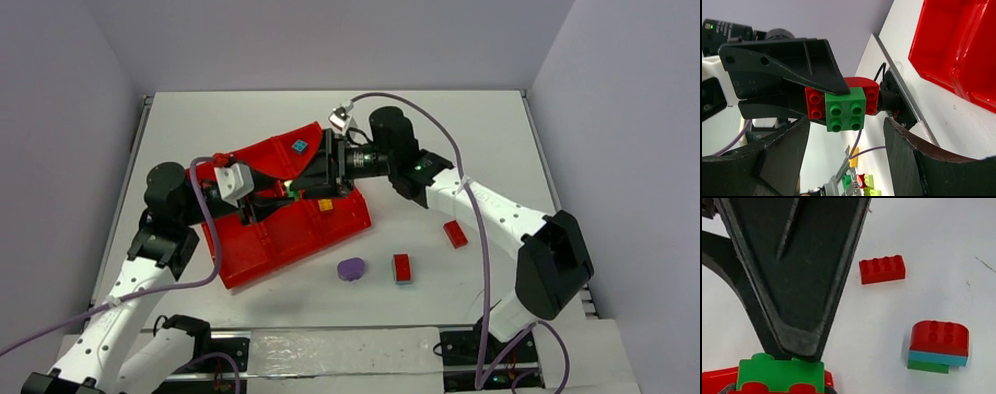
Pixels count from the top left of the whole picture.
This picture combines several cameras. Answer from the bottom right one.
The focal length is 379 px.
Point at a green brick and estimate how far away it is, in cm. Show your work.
Pixel: (782, 376)
Opposite edges: (738, 370), (823, 375)
Size in pixels = sqrt((823 - 738)**2 + (375 - 370)**2) = 85 px
Physical size ~ 3.1 cm
Depth = focal length * physical size / size in pixels = 379 * 3.1 / 85 = 13.8 cm
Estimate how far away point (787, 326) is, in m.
0.12
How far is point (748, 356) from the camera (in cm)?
51.6
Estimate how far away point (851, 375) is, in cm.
46.9
